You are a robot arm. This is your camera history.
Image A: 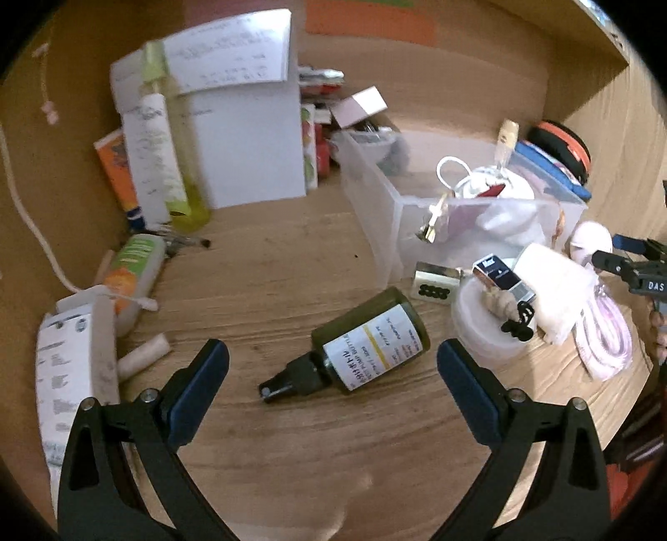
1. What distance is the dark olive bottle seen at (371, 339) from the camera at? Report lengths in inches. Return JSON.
{"estimate_in": 4.6}
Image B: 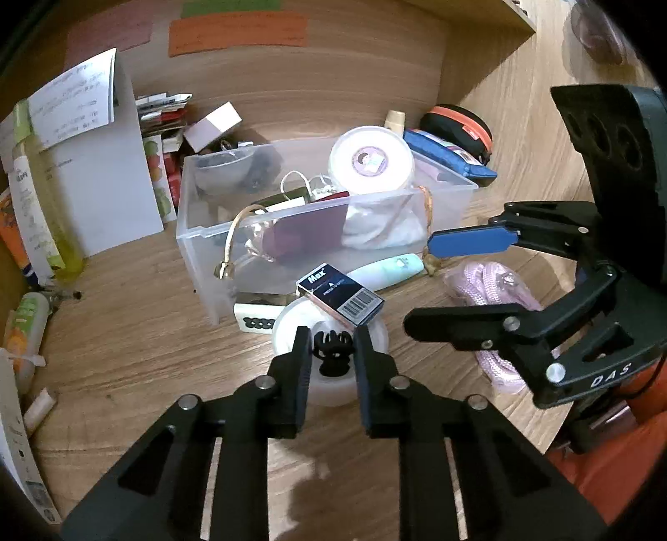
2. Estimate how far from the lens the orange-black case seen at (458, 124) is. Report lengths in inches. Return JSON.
{"estimate_in": 14.5}
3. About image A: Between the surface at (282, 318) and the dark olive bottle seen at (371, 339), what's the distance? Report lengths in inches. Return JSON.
{"estimate_in": 3.1}
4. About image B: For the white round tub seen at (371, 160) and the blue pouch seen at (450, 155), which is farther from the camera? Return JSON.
{"estimate": "blue pouch"}
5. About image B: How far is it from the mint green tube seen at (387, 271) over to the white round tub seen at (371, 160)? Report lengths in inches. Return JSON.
{"estimate_in": 3.5}
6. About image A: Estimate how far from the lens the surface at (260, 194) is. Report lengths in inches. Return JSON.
{"estimate_in": 11.3}
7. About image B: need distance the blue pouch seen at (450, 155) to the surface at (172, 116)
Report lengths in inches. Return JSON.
{"estimate_in": 15.6}
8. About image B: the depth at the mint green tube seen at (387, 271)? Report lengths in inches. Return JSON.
{"estimate_in": 8.0}
